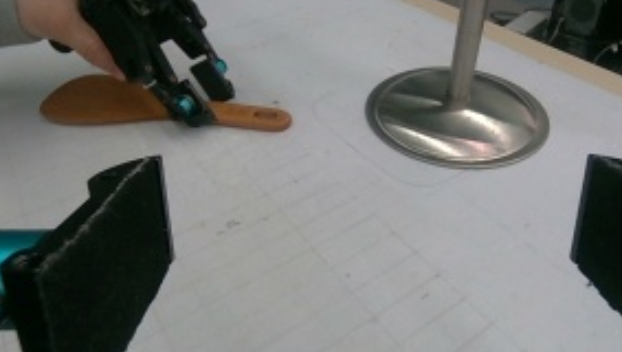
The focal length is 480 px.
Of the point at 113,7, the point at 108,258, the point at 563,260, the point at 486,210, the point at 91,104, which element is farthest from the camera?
the point at 91,104

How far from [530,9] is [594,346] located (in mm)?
2373

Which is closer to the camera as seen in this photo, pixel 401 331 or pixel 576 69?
pixel 401 331

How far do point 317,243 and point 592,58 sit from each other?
1657mm

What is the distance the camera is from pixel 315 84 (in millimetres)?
444

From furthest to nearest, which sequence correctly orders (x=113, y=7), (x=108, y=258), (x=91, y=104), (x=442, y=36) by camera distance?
1. (x=442, y=36)
2. (x=91, y=104)
3. (x=113, y=7)
4. (x=108, y=258)

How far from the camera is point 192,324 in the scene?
25.7cm

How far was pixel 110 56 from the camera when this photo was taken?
35.4cm

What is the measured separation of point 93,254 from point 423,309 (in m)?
0.216

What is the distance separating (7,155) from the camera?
1.255ft

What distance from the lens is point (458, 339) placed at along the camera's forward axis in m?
0.243

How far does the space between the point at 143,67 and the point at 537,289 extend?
0.293 metres

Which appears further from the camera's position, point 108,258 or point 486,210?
point 486,210

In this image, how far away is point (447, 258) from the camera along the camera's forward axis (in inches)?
11.12

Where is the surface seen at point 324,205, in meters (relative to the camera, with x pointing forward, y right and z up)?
(0.321, 0.009, -0.020)

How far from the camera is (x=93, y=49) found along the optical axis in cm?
35.2

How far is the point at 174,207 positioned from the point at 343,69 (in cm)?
22.5

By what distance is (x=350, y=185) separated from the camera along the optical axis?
335 mm

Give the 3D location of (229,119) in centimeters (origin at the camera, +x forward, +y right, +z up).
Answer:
(39.2, -6.6, 4.6)

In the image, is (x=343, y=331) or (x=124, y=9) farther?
(x=124, y=9)

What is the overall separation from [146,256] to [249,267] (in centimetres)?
20.3

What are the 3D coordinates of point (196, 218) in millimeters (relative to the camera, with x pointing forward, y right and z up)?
(317, -75, -28)

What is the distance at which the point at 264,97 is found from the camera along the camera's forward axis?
430mm
